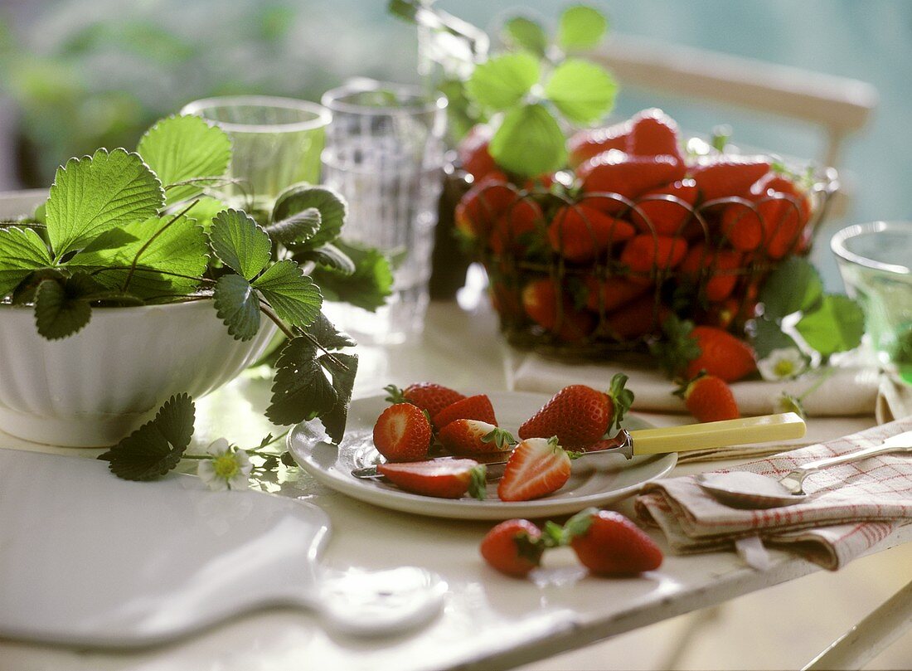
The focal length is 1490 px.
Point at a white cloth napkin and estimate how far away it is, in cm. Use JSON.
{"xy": [660, 396], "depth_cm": 78.1}
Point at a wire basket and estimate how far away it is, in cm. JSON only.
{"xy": [628, 259], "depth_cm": 80.1}
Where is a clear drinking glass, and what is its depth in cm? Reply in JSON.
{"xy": [388, 191], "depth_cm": 90.1}
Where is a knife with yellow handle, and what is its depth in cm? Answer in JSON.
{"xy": [672, 438], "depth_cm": 68.2}
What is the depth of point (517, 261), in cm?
83.7
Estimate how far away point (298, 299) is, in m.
0.650
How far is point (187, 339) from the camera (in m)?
0.669
